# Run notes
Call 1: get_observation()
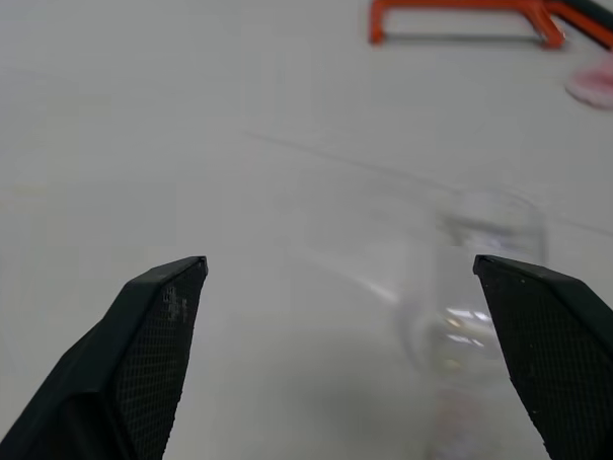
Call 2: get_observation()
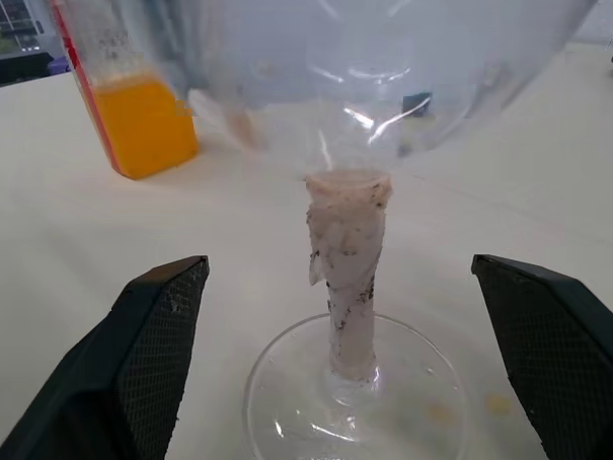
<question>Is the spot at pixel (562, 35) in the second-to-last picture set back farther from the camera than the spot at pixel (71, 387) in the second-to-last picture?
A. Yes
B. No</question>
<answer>A</answer>
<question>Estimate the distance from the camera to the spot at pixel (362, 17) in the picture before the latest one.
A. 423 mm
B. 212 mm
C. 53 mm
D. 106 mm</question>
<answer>A</answer>
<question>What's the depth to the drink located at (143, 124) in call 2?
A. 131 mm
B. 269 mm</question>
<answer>B</answer>
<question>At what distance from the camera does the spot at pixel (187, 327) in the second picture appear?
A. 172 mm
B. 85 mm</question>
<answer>B</answer>
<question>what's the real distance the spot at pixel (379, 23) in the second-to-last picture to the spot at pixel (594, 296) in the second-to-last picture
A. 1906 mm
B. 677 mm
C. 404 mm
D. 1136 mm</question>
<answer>C</answer>
